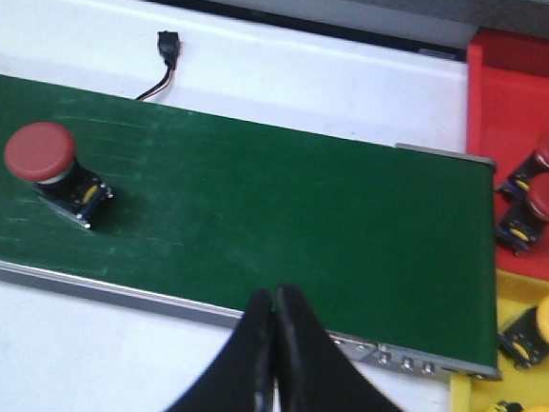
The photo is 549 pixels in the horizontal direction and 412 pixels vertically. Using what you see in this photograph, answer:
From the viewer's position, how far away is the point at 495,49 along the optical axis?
0.468 m

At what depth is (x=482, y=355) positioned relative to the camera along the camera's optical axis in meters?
0.301

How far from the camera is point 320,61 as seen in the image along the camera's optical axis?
0.486 m

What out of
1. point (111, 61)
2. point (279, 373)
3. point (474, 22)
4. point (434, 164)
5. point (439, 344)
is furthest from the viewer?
point (111, 61)

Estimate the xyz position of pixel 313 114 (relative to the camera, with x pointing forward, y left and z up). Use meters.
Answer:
(0.458, -0.038, 0.090)

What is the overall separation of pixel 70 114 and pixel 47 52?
0.523 ft

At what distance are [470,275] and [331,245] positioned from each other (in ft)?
0.315

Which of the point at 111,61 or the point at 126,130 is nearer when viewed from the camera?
the point at 126,130

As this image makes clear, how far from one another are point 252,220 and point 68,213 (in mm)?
124

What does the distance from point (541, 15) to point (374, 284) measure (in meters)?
0.297

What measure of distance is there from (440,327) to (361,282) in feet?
0.187

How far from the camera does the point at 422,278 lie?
32.2 cm

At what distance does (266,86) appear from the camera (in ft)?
1.543

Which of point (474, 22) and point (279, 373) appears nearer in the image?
point (279, 373)

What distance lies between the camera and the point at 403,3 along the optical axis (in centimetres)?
43.9

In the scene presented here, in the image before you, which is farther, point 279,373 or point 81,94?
point 81,94

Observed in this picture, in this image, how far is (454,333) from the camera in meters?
0.307

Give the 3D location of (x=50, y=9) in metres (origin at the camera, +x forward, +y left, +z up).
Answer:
(0.501, 0.239, 0.210)

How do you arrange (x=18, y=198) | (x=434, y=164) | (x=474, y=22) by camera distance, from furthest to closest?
(x=474, y=22) → (x=434, y=164) → (x=18, y=198)

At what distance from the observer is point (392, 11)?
461 millimetres

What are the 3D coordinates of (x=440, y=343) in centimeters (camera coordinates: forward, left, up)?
(30.4, -10.6, -8.8)

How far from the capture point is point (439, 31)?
474 mm

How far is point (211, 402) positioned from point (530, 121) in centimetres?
48.4
